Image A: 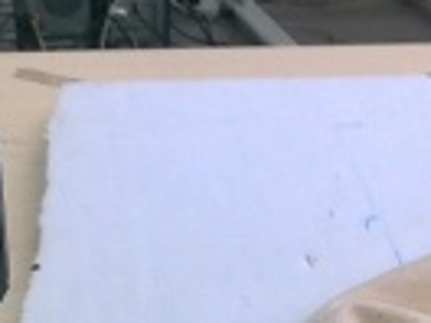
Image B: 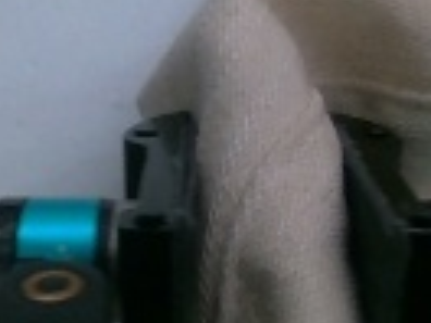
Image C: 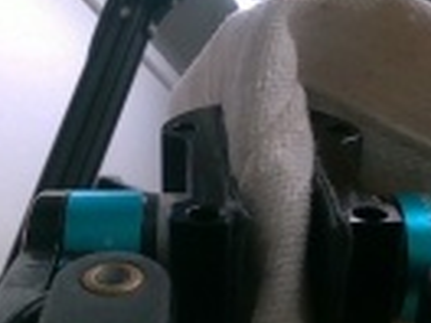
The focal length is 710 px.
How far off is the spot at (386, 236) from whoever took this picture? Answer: 0.08 m.
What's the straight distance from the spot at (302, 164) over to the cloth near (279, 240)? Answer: 0.01 m.
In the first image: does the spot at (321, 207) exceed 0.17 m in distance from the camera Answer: Yep.
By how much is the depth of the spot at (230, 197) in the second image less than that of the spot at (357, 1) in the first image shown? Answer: 1.99 m.
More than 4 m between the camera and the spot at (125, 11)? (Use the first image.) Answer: Nope.
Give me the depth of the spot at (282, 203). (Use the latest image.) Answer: 0.09 m.
